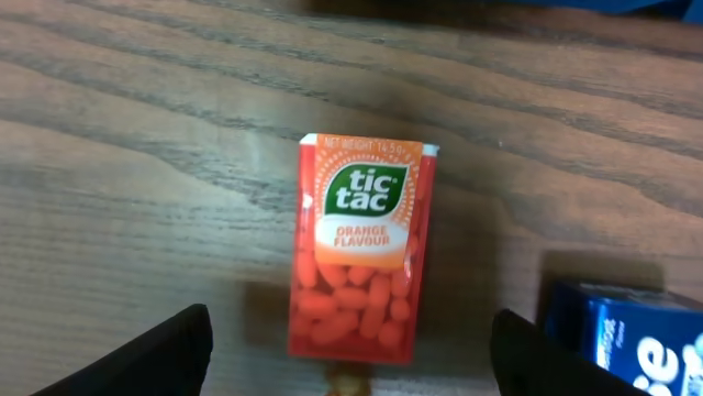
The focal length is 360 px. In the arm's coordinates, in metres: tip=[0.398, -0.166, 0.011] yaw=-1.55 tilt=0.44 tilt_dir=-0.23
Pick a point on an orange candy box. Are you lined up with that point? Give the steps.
Orange candy box: at (357, 248)
Where the gripper would land: (343, 324)
Offset right in the image ≈ 0.003 m
Offset up in the image ≈ 0.022 m
Image right, in the arm's axes = (cos(yaw), sin(yaw)) = (cos(-1.55), sin(-1.55)) = (0.021, -1.000)
Image up, in the arm's axes = (-sin(yaw), cos(yaw)) = (1.000, 0.021)
Move = offset right · image right + offset up · image up = 0.003 · (0.021, -1.000) + 0.022 · (1.000, 0.021) = (0.022, -0.003) m
New position = tip + move = (0.398, -0.166) + (0.022, -0.003) = (0.420, -0.169) m
Length of the move = √(0.022² + (-0.003)²) = 0.022 m
Lined up (within 0.02 m)? 0.022 ≥ 0.02, so no
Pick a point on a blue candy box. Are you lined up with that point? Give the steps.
Blue candy box: at (631, 337)
Where the gripper would land: (343, 324)
Offset right in the image ≈ 0.076 m
Offset up in the image ≈ -0.001 m
Image right, in the arm's axes = (cos(yaw), sin(yaw)) = (cos(-1.55), sin(-1.55)) = (0.021, -1.000)
Image up, in the arm's axes = (-sin(yaw), cos(yaw)) = (1.000, 0.021)
Move = offset right · image right + offset up · image up = 0.076 · (0.021, -1.000) + (-0.001) · (1.000, 0.021) = (0.001, -0.076) m
New position = tip + move = (0.398, -0.166) + (0.001, -0.076) = (0.399, -0.242) m
Length of the move = √(0.001² + (-0.076)²) = 0.076 m
Lined up (within 0.02 m)? 0.076 ≥ 0.02, so no
